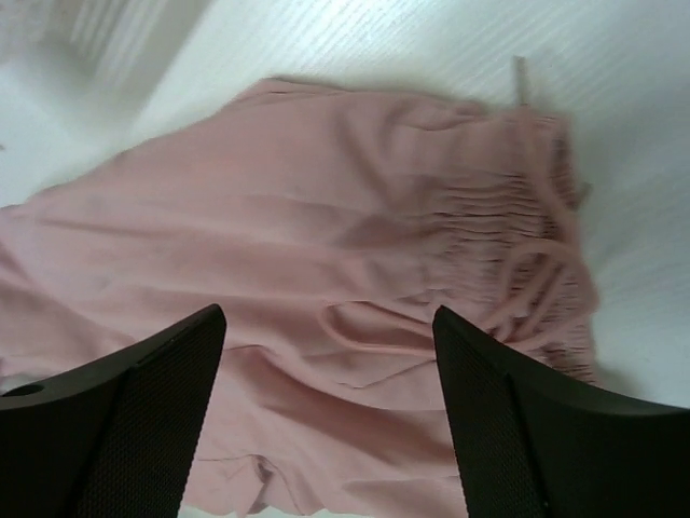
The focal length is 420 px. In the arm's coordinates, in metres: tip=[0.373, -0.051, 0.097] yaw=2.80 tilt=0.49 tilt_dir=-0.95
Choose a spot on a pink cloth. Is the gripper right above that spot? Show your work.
Pink cloth: at (327, 213)
Going straight down, the gripper lands at: (389, 225)
Gap right in the picture: about -0.030 m
Gap up in the picture: about 0.002 m
Picture right, in the arm's axes = (cos(yaw), sin(yaw)) = (cos(2.80), sin(2.80)) = (-0.942, 0.335)
Picture up, in the arm's axes = (-sin(yaw), cos(yaw)) = (-0.335, -0.942)
Move = gap right * picture right + gap up * picture up = -0.030 * (-0.942, 0.335) + 0.002 * (-0.335, -0.942) = (0.028, -0.012) m
Goal = tip + move = (0.373, -0.051) + (0.028, -0.012) = (0.401, -0.063) m
Length of the move = sqrt(0.028^2 + (-0.012)^2) = 0.030 m
Lined up (within 0.02 m)? 0.030 >= 0.02, so no
